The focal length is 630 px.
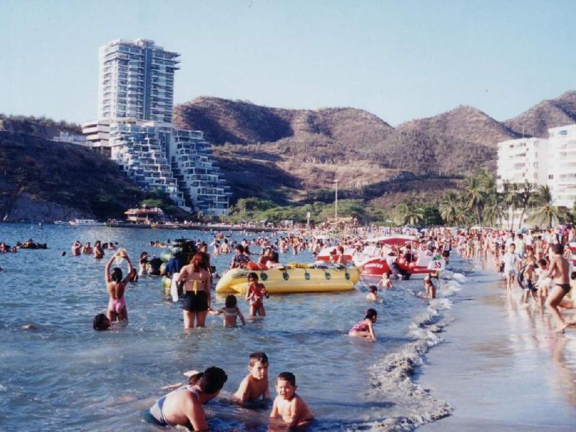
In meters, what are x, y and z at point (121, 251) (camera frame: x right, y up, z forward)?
(-2.86, -0.61, 10.84)

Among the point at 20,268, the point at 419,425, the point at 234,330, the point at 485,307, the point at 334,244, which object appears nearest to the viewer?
the point at 419,425

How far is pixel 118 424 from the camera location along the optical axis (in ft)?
20.6

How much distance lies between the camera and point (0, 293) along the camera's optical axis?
57.3 ft

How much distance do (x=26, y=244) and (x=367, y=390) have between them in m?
37.6

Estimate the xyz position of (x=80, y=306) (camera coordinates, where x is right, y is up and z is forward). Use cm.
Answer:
(-500, -217, 1524)

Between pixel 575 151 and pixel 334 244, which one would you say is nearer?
pixel 334 244

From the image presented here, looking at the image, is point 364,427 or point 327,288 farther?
point 327,288

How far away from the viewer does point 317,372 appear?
8.70m

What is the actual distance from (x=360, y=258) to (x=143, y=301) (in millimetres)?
16003

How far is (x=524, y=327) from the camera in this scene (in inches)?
452

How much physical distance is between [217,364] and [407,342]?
12.2 ft

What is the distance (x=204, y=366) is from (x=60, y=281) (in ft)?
47.6

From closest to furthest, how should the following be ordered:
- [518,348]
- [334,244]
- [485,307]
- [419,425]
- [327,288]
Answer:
[419,425], [518,348], [485,307], [327,288], [334,244]

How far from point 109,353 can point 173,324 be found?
2.76 meters

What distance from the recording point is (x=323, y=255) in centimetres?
3293

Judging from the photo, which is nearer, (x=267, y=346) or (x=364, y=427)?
(x=364, y=427)

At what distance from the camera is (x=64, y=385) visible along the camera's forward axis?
7684 millimetres

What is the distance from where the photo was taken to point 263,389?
6962 millimetres

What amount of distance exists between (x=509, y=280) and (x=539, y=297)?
5.06 meters

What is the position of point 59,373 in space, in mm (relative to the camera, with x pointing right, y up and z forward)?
(-2975, -2047, 8235)

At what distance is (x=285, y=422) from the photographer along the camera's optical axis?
20.4ft

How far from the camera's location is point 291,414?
6191 millimetres
